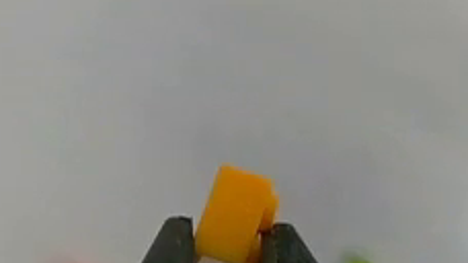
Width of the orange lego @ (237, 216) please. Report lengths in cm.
1.1 cm
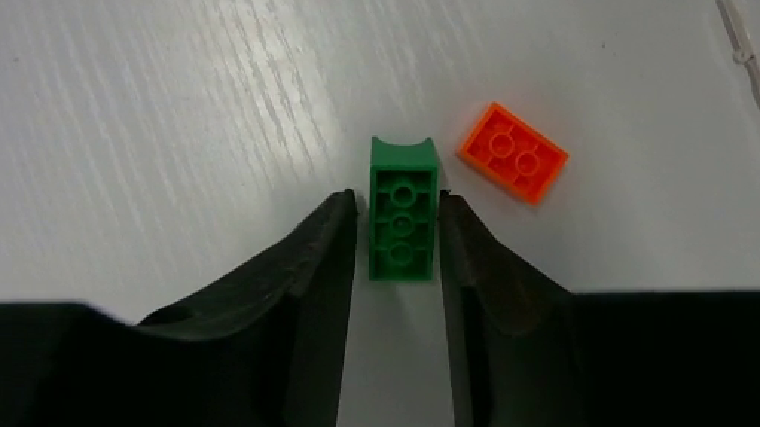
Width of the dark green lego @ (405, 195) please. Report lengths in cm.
1.6 cm
